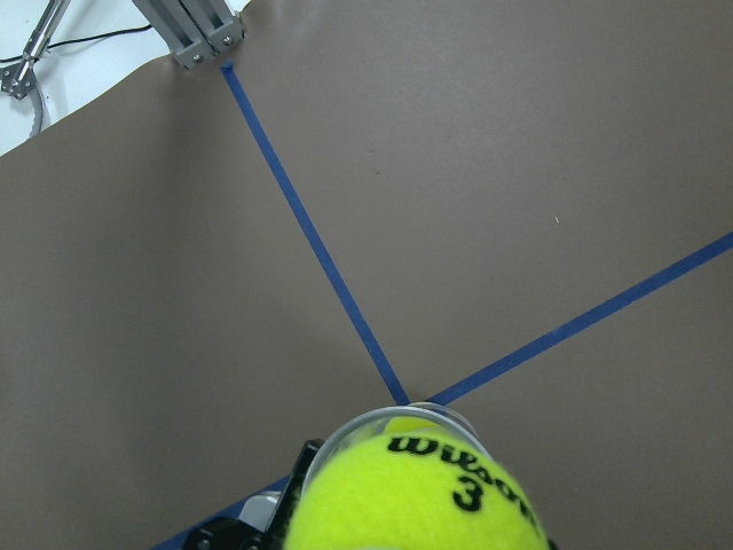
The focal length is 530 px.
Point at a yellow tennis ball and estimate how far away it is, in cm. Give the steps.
Position in the image: (418, 489)
Edge pixels: (307, 488), (519, 488)
Span in pixels = 519 - 307 = 212 px
Actual span ≈ 5.2 cm
Distance = focal length × actual span / span in pixels = 530 × 5.2 / 212 = 13.0 cm
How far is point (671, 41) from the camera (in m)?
0.426
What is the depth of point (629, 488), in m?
0.363
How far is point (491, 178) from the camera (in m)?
0.427
